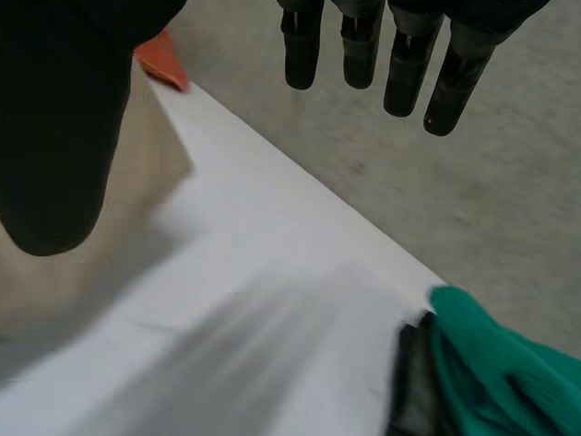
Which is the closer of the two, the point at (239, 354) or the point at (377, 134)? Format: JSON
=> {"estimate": "point at (239, 354)"}
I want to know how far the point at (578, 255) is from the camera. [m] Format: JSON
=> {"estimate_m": 0.587}
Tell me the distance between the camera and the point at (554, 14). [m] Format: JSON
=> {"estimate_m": 0.526}
